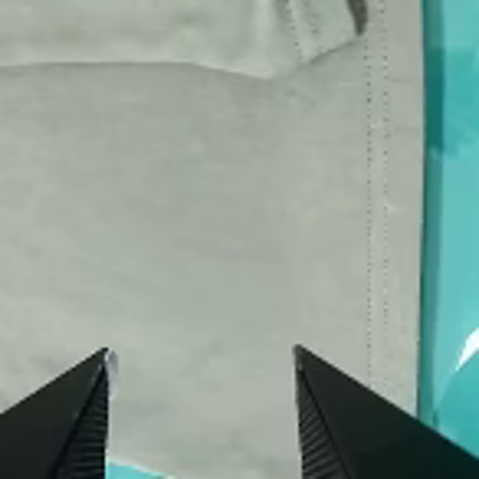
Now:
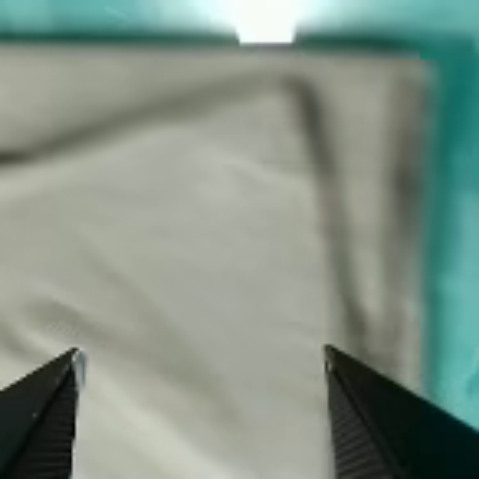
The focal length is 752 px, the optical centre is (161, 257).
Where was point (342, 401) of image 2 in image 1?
on the gripper
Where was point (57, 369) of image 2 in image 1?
on the gripper
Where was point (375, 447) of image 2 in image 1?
on the gripper
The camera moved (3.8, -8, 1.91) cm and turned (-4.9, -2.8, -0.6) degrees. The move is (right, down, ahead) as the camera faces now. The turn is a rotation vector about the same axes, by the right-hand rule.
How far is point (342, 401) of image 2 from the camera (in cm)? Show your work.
Same point in image 1: it moves with the camera, so can't triangulate
Estimated depth ~ 15.0 cm
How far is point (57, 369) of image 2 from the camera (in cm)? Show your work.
Same point in image 1: it moves with the camera, so can't triangulate
Estimated depth ~ 15.4 cm
